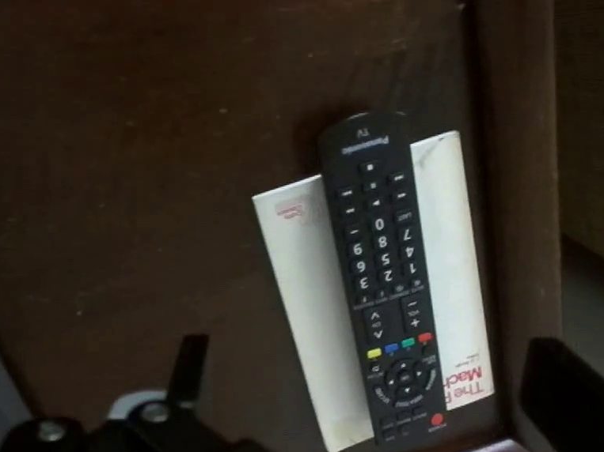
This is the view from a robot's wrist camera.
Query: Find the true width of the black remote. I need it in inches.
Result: 1.9 inches
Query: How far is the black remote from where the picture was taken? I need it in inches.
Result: 11.8 inches
